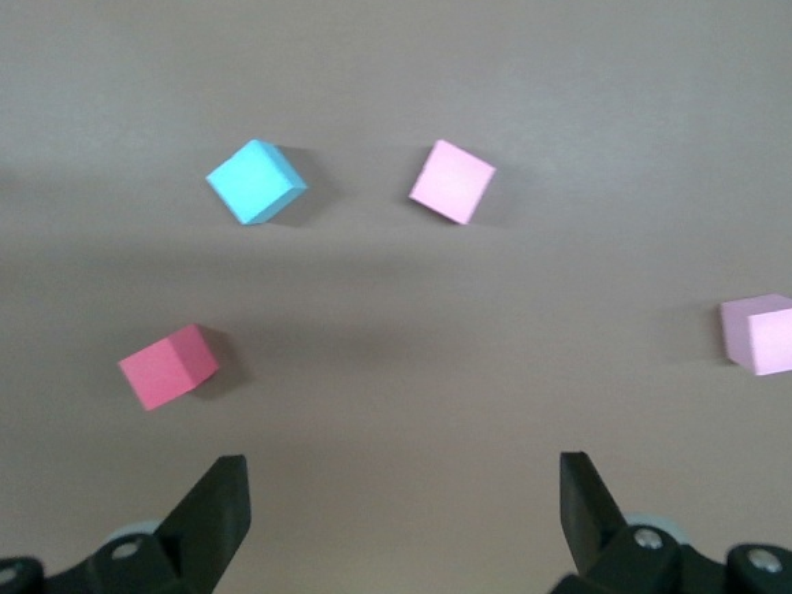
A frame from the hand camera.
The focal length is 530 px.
Question: If the gripper moves left in the camera's view, relative to the light blue block at (256, 182) is it heading toward it or away from it?
Answer: Toward it

Question: Would the test x > width / 2 evaluate to true for the light blue block at (256, 182)?
Answer: No

